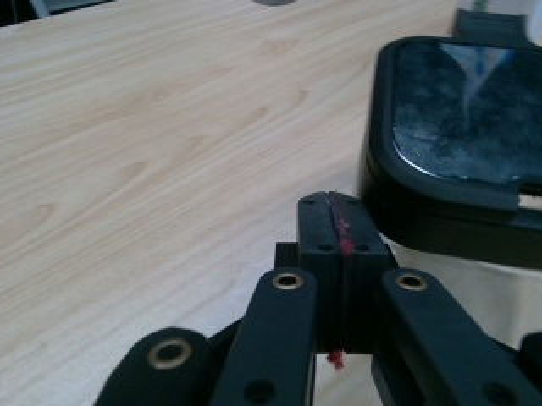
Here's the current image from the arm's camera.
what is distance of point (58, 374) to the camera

Around 0.135 m.

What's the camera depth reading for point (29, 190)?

0.196 m.

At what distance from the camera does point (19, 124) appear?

Estimated at 0.233 m.

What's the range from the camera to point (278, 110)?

Roughly 0.236 m.

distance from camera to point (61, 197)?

0.192 m from the camera.

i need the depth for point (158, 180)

Its depth is about 0.198 m.

